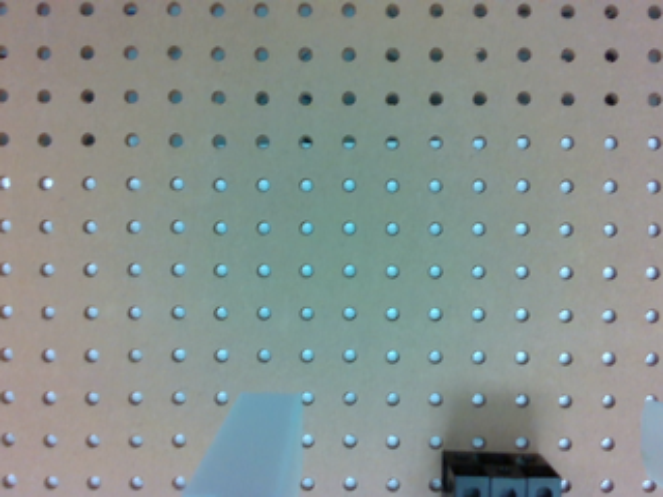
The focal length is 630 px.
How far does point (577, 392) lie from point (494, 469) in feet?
0.232

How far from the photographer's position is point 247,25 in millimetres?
371

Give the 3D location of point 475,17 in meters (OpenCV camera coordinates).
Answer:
(0.082, -0.133, 0.371)

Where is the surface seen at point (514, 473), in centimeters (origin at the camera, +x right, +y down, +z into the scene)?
(9.8, 12.2, 34.5)

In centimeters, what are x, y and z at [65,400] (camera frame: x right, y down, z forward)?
(-15.7, 9.0, 37.7)

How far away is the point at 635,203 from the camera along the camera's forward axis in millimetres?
374

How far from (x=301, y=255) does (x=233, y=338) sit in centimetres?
6.3

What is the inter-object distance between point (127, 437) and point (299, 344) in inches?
4.53

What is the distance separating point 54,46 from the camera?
1.217 feet

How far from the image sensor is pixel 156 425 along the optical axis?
0.377 meters

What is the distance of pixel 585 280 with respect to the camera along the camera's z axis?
375 mm

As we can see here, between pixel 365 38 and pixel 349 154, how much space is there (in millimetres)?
68

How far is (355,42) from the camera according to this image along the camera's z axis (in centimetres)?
37.1

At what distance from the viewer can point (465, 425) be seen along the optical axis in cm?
37.7

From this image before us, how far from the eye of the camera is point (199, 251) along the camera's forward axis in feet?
1.228

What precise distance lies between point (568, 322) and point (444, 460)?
109mm

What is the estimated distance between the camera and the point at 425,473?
0.378m

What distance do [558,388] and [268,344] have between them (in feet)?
0.567
